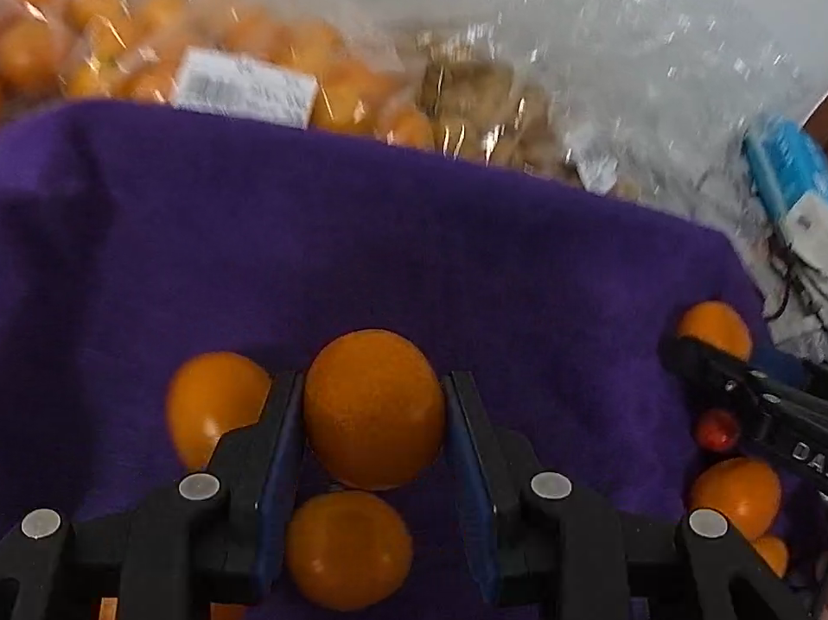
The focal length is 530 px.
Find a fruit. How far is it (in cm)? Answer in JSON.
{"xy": [373, 401], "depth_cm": 10.1}
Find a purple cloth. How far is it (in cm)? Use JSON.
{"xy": [124, 241], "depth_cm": 16.9}
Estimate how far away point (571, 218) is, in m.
0.226
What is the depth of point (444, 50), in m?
0.252
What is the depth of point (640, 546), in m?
0.063
